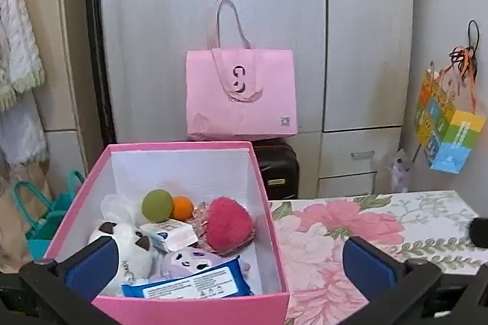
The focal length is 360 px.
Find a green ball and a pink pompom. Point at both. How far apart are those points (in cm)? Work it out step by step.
Green ball: at (157, 203), depth ≈ 43.9 cm
Pink pompom: at (228, 223), depth ≈ 40.6 cm
Gap in the image plane ≈ 9.1 cm
Depth gap = 43.9 − 40.6 = 3.3 cm
Distance = √(gap in the image plane² + depth gap²) = √(9.1² + 3.3²) = 9.7 cm
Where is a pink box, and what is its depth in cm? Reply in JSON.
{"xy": [199, 171], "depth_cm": 50.1}
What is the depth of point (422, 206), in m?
0.52
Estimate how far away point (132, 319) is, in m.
0.24
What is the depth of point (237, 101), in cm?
99.3
